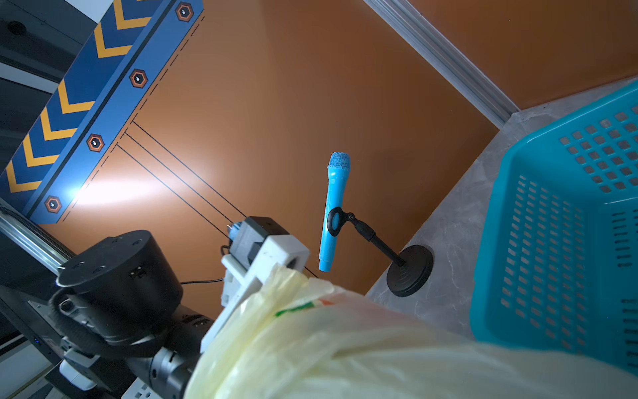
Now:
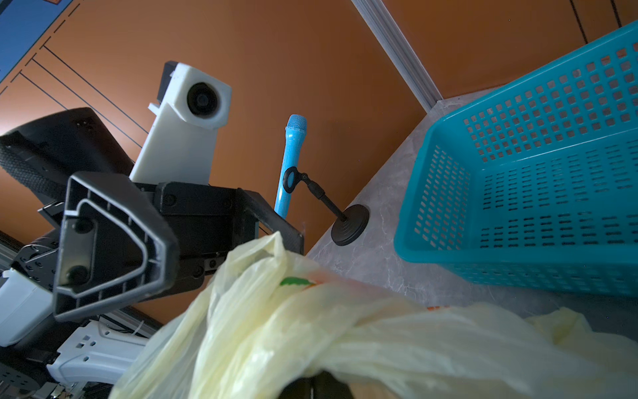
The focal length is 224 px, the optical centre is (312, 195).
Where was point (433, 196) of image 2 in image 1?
[524, 248]
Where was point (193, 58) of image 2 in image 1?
[243, 111]
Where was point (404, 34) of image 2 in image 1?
[458, 48]
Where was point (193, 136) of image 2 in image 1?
moved
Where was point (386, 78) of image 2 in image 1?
[441, 98]
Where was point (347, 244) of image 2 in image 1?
[408, 295]
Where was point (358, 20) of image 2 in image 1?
[402, 45]
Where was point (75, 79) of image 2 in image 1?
[153, 144]
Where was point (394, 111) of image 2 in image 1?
[454, 132]
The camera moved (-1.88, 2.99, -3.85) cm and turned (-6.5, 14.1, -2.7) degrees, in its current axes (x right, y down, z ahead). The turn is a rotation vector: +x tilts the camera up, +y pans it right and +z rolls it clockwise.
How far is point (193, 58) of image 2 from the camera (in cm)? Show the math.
Match in image 1: (243, 111)
Lens distortion: small, but non-square pixels can throw off triangulation
Estimated depth ≈ 54.0 cm
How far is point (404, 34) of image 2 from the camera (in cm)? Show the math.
Match in image 1: (458, 48)
Lens distortion: small, but non-square pixels can throw off triangulation
Estimated depth ≈ 60.9 cm
